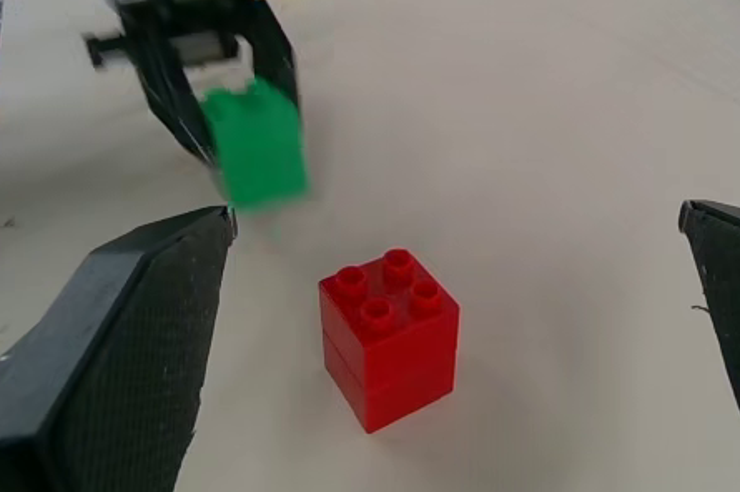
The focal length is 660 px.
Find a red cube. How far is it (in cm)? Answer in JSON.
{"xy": [388, 336], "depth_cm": 19.1}
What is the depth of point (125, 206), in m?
0.297
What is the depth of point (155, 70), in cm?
26.6
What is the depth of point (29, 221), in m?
0.293
